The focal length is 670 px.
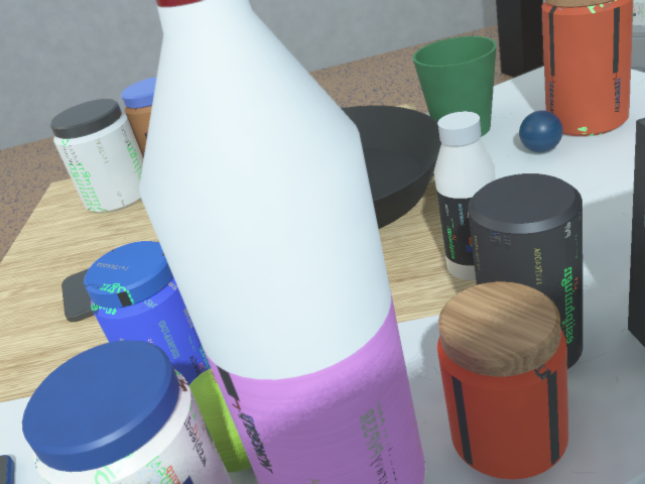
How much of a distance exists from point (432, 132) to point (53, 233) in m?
0.44

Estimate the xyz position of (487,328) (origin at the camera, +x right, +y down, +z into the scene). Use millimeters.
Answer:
(86, 45, 350)

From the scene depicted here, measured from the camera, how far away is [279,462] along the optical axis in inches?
11.81

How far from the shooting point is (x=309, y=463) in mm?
295

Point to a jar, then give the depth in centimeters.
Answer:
[505,379], 34.0 centimeters

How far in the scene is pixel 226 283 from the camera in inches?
9.59

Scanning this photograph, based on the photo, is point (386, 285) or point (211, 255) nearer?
point (211, 255)

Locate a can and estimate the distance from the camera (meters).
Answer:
[533,243], 0.380 meters

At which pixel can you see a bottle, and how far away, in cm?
[459, 185], 49.3 cm

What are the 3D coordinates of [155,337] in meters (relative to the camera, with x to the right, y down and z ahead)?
(-0.110, 0.063, 0.443)

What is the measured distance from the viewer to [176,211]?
0.23m

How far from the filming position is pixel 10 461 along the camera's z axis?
0.47 m

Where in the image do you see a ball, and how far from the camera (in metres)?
(540, 131), 0.663 metres

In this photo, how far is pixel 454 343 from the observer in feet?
1.14

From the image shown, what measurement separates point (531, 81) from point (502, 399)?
60.5 cm

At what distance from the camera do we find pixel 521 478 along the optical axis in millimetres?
376

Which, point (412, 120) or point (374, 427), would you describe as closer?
point (374, 427)

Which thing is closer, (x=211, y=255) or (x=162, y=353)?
(x=211, y=255)

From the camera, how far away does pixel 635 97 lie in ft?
2.46

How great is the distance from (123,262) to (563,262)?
0.921ft

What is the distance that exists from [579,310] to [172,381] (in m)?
0.26
